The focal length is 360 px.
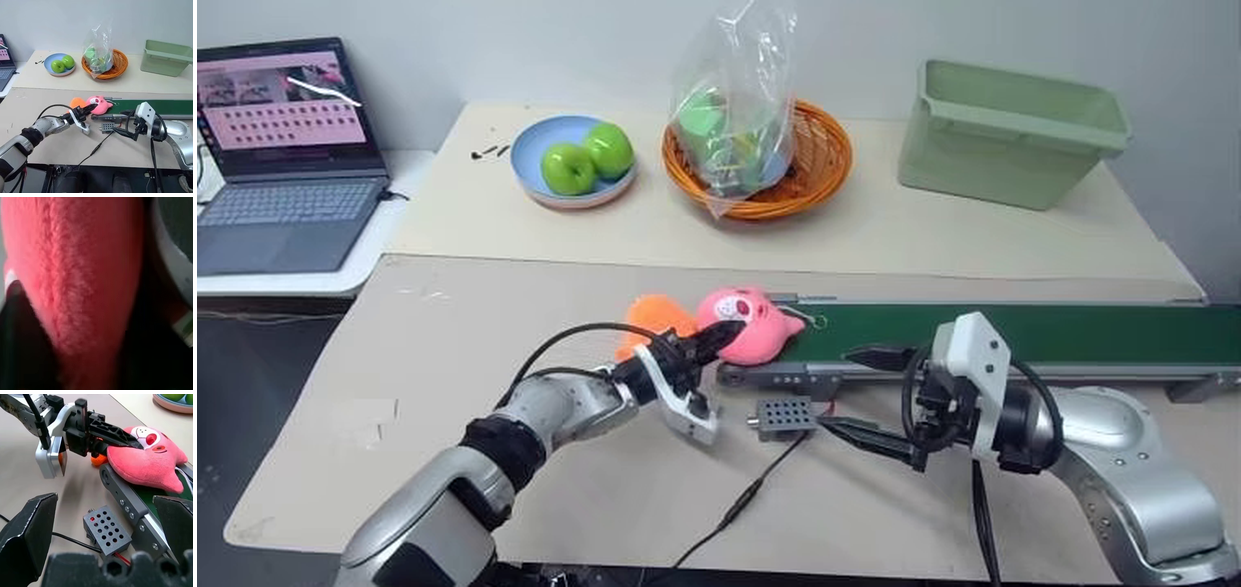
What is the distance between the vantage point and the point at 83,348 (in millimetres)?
62

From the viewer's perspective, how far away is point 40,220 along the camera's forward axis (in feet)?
0.20

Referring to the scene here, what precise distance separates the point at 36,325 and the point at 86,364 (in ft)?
0.04

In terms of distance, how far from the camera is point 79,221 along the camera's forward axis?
6.1 cm

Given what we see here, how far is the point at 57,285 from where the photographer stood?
2.37 inches

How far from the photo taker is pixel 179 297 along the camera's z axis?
0.07 meters

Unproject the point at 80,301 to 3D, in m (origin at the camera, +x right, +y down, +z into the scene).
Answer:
(-0.003, 0.001, 0.060)

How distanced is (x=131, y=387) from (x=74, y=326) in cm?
1.5

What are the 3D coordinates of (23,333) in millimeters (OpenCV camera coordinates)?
(-13, 7, 62)

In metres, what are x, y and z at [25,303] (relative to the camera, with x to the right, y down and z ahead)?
(-0.013, 0.002, 0.067)

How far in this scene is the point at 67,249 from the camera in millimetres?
60

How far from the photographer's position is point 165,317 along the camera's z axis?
72mm

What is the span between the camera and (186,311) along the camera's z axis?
7.1cm

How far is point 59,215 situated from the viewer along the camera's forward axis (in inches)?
2.38
